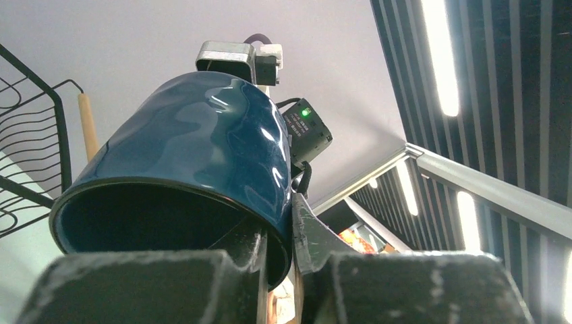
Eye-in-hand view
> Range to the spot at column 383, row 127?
The camera is 958 millimeters from the spot at column 383, row 127.
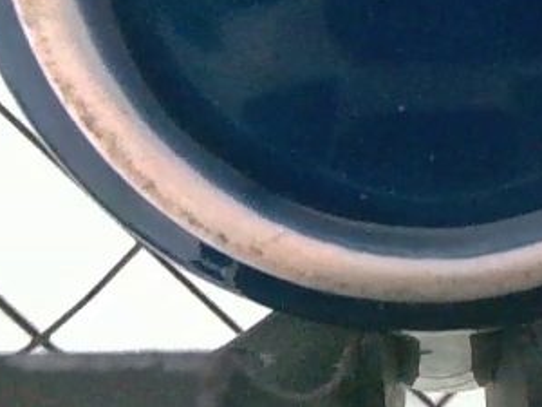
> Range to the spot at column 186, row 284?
The camera is 308 millimeters from the spot at column 186, row 284.
